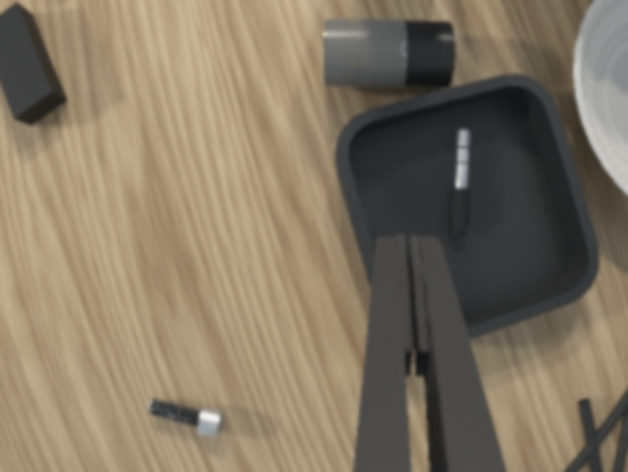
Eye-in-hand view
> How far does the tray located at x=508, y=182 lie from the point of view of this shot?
27.1 cm.
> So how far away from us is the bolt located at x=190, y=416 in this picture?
26.7 cm.
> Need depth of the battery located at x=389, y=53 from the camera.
24.5 cm.
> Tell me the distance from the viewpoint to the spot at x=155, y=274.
28.0 cm.
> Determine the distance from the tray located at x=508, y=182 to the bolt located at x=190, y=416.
19.6 cm.
